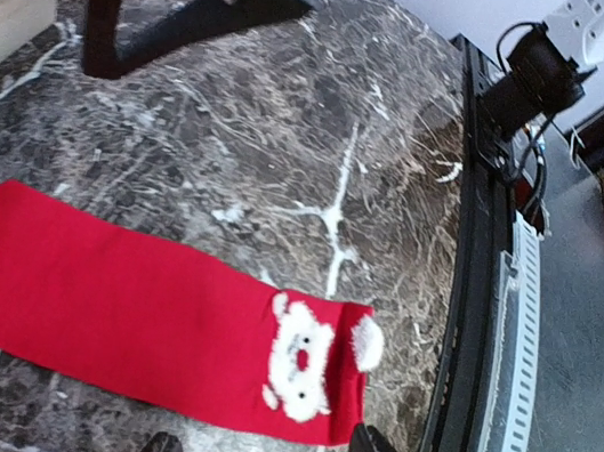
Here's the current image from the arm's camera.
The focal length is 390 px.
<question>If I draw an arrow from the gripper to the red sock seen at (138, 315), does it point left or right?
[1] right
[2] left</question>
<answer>[2]</answer>
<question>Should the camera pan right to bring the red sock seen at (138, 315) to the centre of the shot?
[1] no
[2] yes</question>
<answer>[1]</answer>
